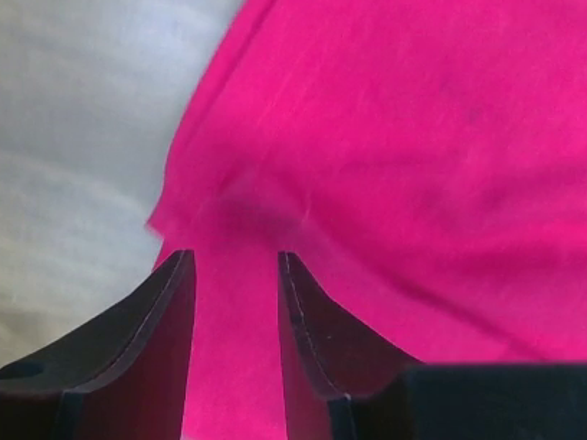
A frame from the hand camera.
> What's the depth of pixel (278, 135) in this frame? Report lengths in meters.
About 0.178 meters.
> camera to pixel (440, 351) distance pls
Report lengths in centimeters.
About 20.0 centimeters.
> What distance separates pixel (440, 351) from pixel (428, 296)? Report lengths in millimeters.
About 21 millimeters.
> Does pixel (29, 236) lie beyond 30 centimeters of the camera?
No.
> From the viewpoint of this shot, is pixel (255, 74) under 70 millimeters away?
No.
